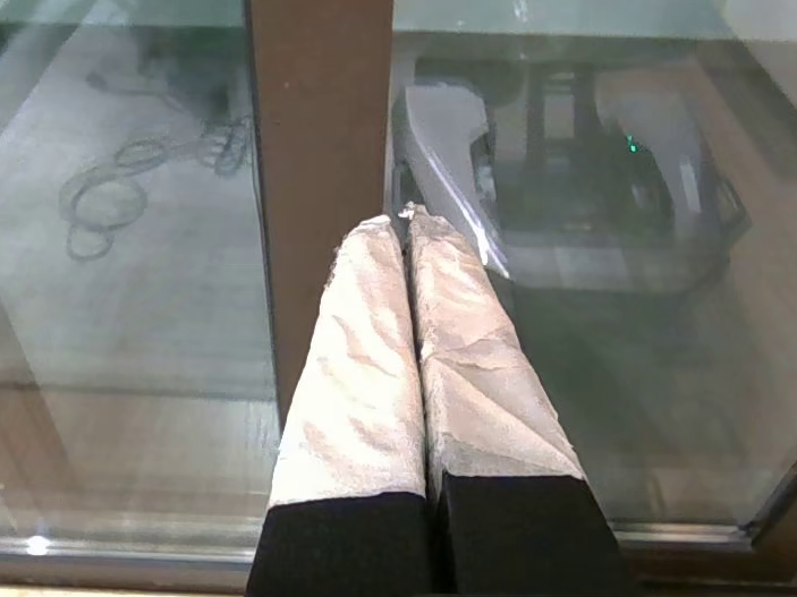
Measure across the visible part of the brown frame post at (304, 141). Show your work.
True span: about 8.0 cm
Opposite edges: (256, 141), (384, 141)
Span in pixels = 384 - 256 = 128 px
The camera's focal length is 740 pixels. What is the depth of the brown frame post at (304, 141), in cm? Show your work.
Depth = focal length * true span / span in pixels = 740 * 8.0 / 128 = 46.2 cm
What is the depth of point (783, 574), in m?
1.046
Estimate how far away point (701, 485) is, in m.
0.926
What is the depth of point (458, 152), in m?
0.547
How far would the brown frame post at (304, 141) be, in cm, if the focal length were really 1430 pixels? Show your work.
Depth = focal length * true span / span in pixels = 1430 * 8.0 / 128 = 89.4 cm
